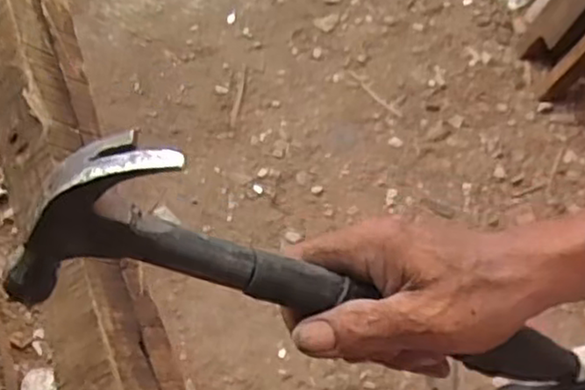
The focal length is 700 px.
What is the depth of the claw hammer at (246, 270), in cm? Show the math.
Opposite edges: (3, 280), (582, 367)
Actual size parallel to the image plane ≈ 29.9 cm
Size in the image = √((582 − 3)² + (367 − 280)²) = 585 px
Distance = focal length × actual size ÷ size in the image = 700 × 29.9 ÷ 585 = 35.8 cm
